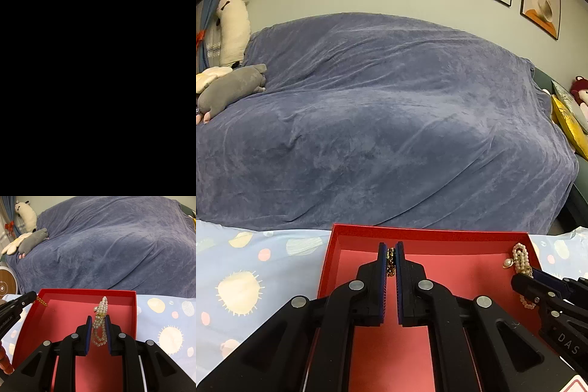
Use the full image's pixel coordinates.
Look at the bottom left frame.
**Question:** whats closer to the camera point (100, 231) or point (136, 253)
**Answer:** point (136, 253)

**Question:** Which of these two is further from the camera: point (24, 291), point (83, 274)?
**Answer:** point (24, 291)

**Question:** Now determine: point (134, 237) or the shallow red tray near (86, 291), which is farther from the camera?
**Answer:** point (134, 237)

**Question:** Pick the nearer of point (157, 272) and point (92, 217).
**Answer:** point (157, 272)

